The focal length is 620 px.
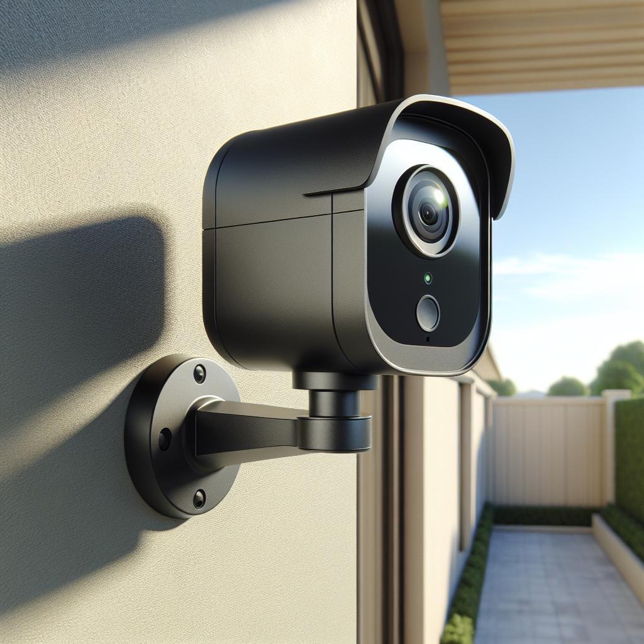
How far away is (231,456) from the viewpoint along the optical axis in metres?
0.52

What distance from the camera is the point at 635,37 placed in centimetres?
353

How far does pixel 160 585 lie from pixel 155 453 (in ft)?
0.39

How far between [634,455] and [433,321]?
33.5 feet

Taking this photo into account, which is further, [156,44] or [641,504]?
[641,504]

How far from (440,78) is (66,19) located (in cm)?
296

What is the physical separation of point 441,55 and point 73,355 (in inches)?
125

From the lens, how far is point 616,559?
835 centimetres

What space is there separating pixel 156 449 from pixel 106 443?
4 cm

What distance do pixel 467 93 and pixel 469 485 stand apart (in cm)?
428

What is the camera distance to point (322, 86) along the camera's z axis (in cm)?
96

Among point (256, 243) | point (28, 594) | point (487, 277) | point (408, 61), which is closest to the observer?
point (28, 594)

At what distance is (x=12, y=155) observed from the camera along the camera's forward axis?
372 mm

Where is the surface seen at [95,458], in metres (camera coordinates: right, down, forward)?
(-0.16, 0.10, 0.44)

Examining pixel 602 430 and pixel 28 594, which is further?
pixel 602 430

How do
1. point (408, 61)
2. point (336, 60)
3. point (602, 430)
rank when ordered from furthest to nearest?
1. point (602, 430)
2. point (408, 61)
3. point (336, 60)

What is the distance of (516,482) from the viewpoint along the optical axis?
11.6 m

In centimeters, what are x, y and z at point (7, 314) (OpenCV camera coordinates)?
(-19, 0, 37)

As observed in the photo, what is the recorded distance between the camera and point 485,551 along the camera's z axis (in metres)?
8.13

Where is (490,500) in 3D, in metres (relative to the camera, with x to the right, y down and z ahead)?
(3.16, 3.34, 11.60)

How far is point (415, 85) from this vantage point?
8.26 ft

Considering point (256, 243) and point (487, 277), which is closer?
point (256, 243)

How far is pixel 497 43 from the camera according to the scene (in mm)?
3564
